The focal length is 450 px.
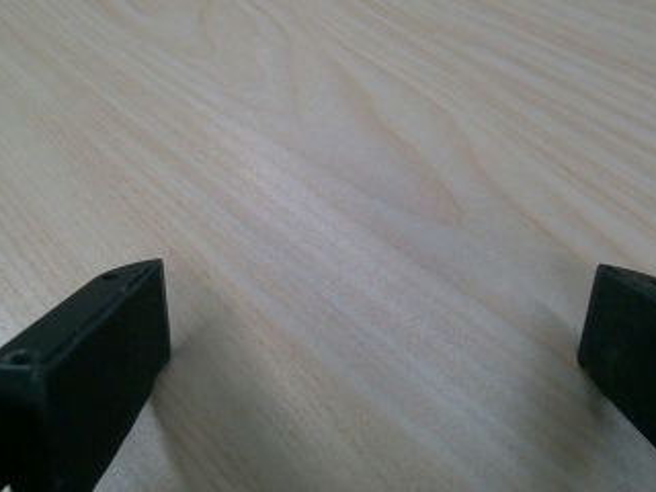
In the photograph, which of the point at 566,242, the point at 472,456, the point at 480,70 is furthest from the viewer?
the point at 480,70

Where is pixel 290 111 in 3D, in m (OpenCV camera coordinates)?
(-0.011, -0.040, 0.131)

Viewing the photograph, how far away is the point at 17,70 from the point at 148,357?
119mm

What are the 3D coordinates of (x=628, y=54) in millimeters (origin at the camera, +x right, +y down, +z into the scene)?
(97, -62, 142)

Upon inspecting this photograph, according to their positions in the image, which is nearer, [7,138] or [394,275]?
[394,275]

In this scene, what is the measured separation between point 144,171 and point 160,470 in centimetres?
7.5

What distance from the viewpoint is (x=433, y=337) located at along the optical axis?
3.97 inches

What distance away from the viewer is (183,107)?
0.434 ft

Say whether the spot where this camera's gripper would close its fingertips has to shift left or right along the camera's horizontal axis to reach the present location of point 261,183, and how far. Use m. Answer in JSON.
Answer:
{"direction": "left", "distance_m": 0.027}

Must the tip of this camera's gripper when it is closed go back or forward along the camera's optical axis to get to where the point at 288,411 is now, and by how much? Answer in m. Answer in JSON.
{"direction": "back", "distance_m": 0.019}

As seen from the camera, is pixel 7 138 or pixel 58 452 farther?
pixel 7 138

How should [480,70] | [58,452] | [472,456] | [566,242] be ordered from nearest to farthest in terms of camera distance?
1. [58,452]
2. [472,456]
3. [566,242]
4. [480,70]

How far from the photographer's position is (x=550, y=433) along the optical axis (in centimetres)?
9.1

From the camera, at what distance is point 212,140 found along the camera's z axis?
0.127 metres

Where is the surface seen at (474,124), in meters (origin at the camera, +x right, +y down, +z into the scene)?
(0.043, -0.036, 0.129)

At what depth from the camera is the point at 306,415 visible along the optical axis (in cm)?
9.3

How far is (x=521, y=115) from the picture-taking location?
0.131m

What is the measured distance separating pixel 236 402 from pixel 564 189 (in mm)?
99

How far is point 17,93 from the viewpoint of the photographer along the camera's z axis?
136 millimetres

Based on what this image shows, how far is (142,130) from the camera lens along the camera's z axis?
129 millimetres

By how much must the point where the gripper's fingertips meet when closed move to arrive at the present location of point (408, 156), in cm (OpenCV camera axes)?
(1.3, -3.1, 1.2)

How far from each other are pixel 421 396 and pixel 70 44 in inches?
5.99

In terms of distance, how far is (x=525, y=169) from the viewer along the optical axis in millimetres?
122

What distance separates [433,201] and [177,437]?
3.23 inches

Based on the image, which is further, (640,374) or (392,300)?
(392,300)

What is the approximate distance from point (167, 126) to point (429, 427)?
0.347ft

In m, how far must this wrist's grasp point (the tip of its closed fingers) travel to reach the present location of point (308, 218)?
0.020
